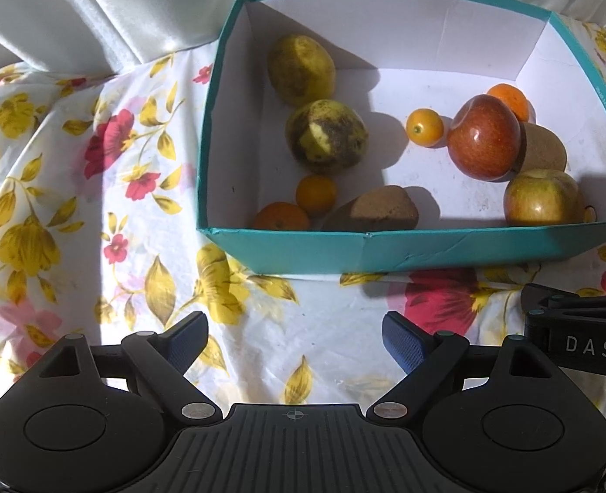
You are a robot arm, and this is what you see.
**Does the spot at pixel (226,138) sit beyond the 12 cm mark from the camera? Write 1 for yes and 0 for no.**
1

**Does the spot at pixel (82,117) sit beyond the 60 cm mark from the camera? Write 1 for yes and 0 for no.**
0

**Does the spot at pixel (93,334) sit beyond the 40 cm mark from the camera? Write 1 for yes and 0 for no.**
0

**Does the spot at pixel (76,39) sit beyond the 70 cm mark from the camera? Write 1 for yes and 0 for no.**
0

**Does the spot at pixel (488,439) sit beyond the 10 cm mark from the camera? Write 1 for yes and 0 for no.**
0

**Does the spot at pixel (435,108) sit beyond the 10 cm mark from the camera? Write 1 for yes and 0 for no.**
1

